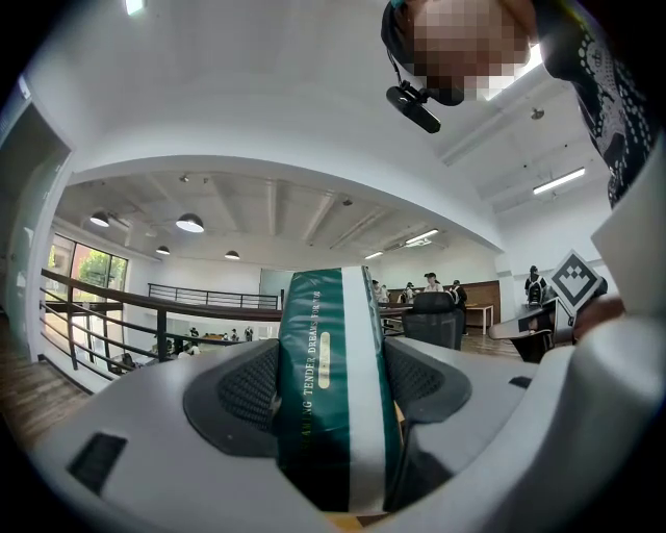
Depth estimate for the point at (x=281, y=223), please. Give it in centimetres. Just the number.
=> 543.7
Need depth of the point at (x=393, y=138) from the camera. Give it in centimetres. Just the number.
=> 180.9
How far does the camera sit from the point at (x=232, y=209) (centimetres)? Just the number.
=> 434.3
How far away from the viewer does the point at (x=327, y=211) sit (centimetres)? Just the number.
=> 451.4
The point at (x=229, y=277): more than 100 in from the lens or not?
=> Yes.
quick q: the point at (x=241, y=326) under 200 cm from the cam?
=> No.
